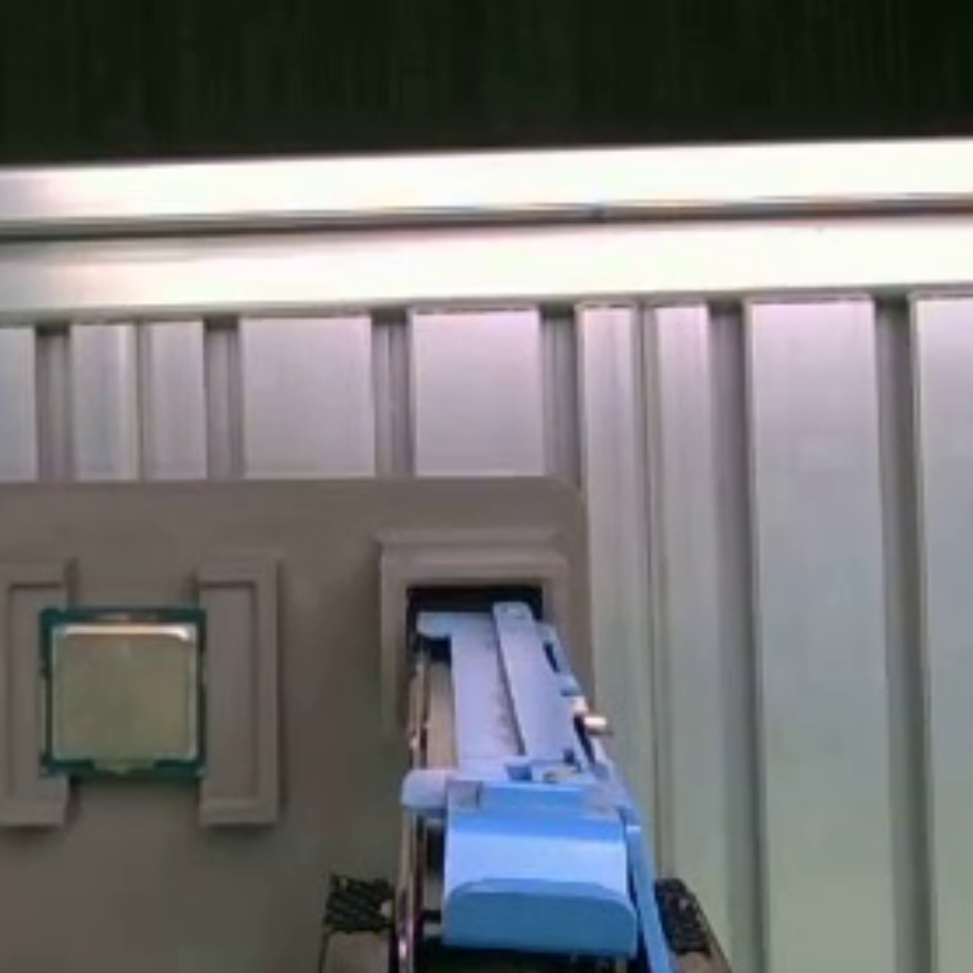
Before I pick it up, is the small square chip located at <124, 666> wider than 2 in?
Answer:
no
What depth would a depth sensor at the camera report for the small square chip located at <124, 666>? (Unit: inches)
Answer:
12.0 in
